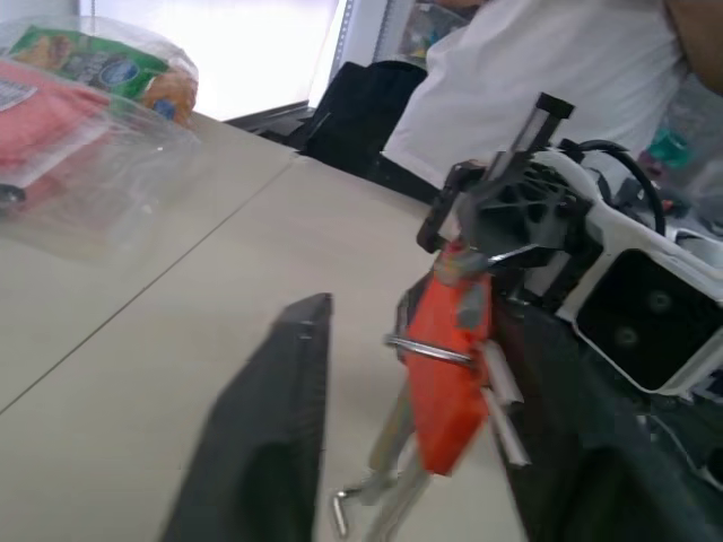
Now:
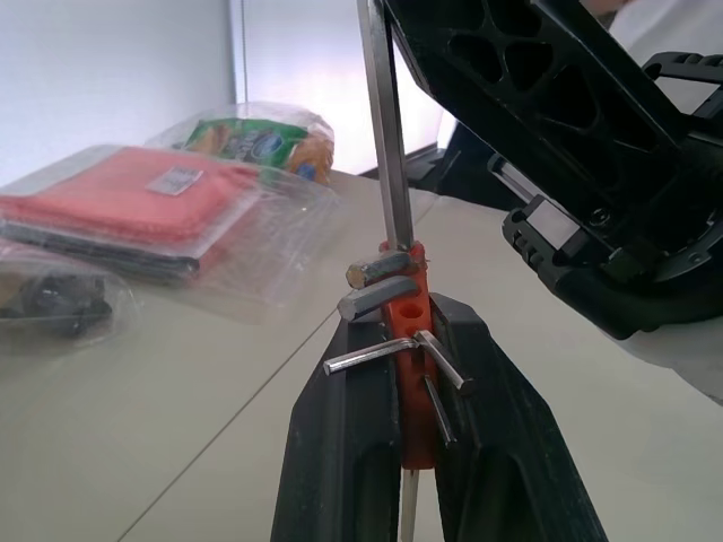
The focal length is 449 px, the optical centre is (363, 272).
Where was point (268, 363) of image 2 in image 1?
[105, 305]
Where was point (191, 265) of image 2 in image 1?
[15, 195]
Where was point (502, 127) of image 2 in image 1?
moved
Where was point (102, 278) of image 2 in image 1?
out of view
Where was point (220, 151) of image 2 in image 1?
[59, 68]
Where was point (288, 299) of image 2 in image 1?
[133, 242]
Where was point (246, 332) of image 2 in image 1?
[82, 272]
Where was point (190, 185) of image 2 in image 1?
[19, 102]
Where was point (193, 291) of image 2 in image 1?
[17, 224]
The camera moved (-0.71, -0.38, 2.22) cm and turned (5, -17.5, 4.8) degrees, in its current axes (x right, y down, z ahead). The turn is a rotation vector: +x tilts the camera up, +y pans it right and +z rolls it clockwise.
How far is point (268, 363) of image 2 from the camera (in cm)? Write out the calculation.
Match in image 1: (105, 305)
Lens distortion: small
Corrected for the turn = (105, 305) rotated by (-5, 17.5, -4.8) degrees = (267, 353)
Parallax in y = 353 - 363 = -10 px
Pixels from centre = 353 - 272 = 81 px
Depth = (focal length · move down - pixels from centre · move ahead) / parallax = (449 · (-0.38) - 81 · 2.22) / (-10) = (-170.62 - 179.82) / (-10) = -350.44 / (-10) = 35.0 cm
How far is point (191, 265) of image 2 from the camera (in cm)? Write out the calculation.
Match in image 1: (15, 195)
Lens distortion: too large to triangulate
Estimated depth ≈ 39.3 cm
